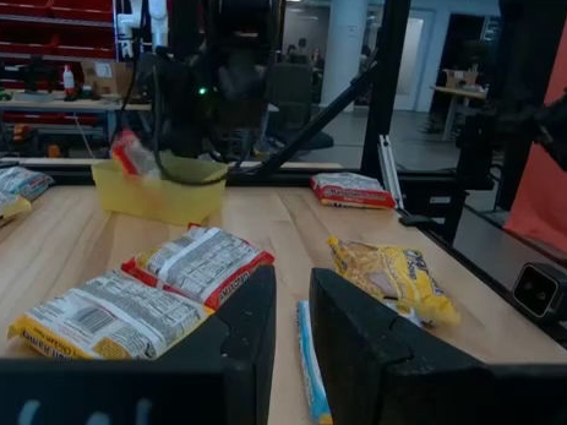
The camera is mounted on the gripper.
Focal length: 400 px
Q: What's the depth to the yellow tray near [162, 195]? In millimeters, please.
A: 565 millimeters, roughly.
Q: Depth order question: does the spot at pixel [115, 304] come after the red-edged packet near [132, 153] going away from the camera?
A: no
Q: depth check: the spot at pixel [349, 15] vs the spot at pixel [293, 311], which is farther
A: Looks like the spot at pixel [349, 15].
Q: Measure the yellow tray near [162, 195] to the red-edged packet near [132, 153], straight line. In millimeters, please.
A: approx 71 millimeters
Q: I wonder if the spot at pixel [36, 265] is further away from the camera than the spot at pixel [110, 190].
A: no
